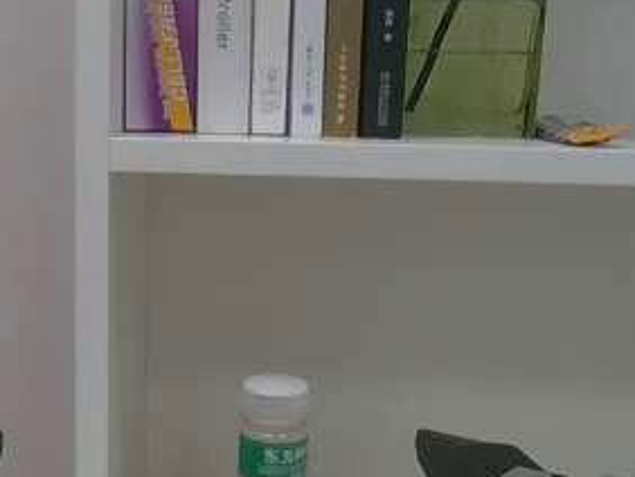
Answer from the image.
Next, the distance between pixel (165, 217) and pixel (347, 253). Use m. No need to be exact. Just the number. 0.15
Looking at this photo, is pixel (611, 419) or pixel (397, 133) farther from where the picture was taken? pixel (611, 419)
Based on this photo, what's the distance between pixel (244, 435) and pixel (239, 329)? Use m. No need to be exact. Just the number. 0.22
